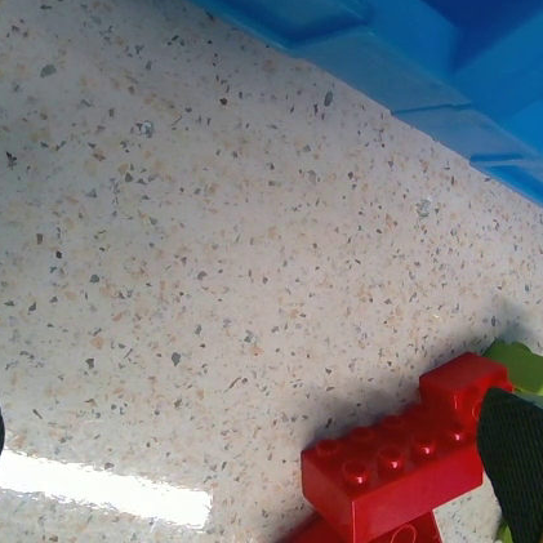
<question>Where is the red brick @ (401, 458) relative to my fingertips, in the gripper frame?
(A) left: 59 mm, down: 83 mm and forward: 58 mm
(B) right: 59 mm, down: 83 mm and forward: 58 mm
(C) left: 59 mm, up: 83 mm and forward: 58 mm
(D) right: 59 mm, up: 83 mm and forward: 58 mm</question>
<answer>B</answer>
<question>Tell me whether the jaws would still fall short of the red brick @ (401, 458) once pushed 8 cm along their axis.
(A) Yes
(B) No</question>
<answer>B</answer>
